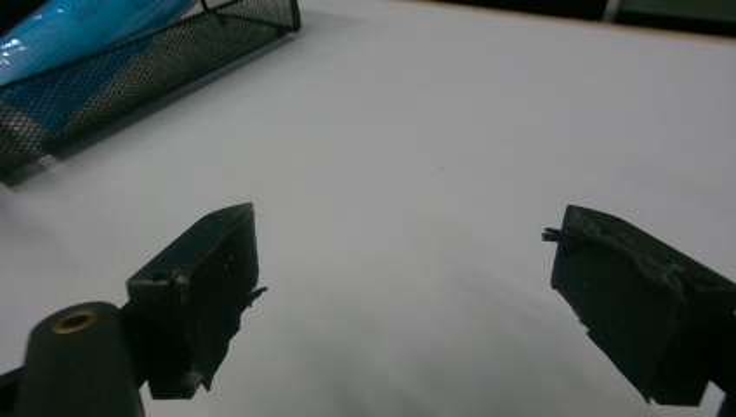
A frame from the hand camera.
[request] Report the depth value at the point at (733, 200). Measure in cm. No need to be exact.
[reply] 20 cm
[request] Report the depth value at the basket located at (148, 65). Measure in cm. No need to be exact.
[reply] 31 cm
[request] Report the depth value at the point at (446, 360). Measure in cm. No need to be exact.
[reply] 15 cm
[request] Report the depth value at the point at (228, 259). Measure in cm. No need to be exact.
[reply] 8 cm
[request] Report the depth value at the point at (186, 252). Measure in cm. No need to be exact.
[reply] 7 cm
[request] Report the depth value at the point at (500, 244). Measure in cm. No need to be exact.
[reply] 19 cm
